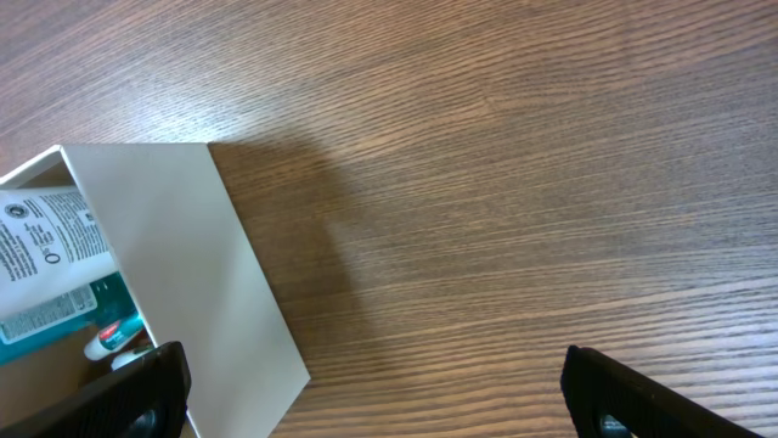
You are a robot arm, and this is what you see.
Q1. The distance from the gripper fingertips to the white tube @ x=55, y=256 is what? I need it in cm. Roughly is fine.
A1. 18 centimeters away.

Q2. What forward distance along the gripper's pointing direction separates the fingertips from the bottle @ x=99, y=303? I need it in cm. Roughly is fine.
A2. 15 centimeters ahead.

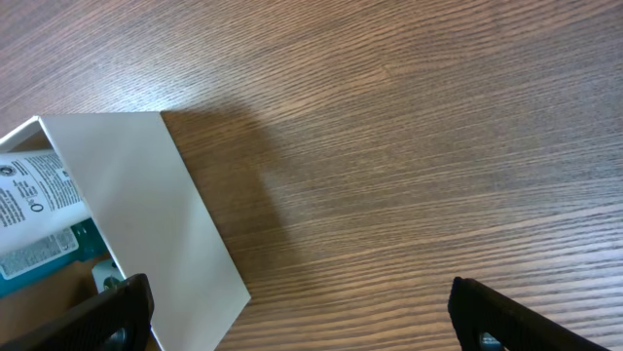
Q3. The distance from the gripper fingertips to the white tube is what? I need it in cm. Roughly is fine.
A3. 18 centimeters away.

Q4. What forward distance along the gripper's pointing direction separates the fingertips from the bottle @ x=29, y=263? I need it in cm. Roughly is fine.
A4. 11 centimeters ahead.

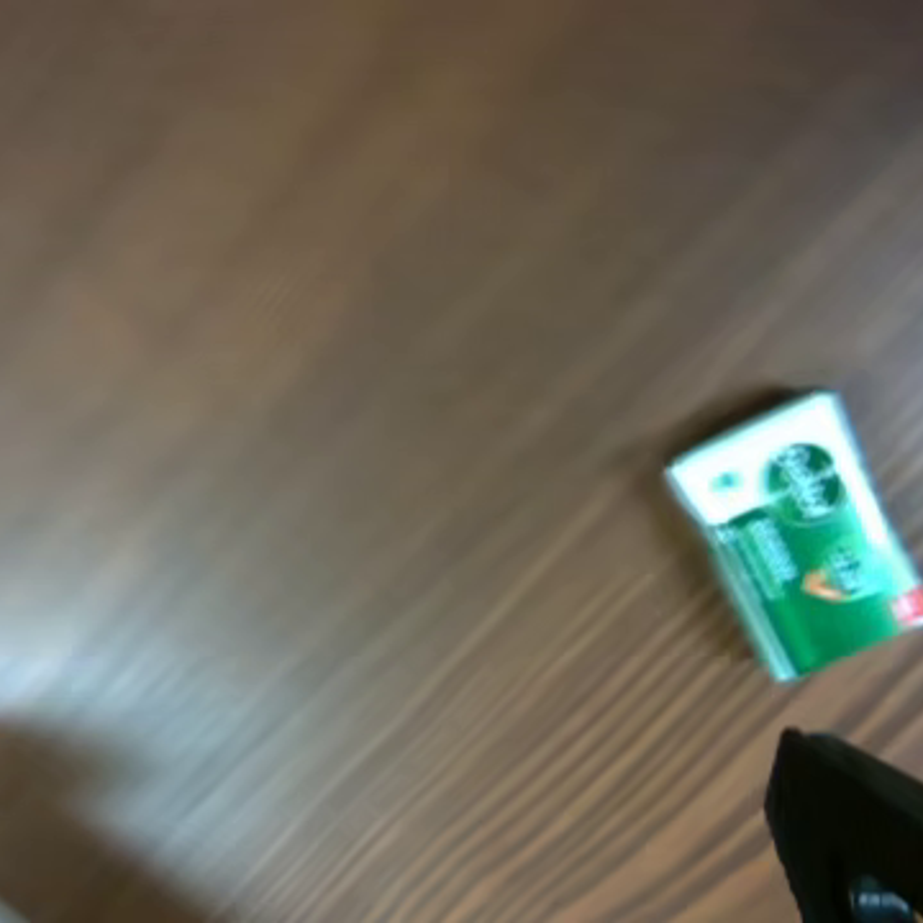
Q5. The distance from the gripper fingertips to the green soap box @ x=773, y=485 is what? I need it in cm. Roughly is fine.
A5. 23 centimeters away.

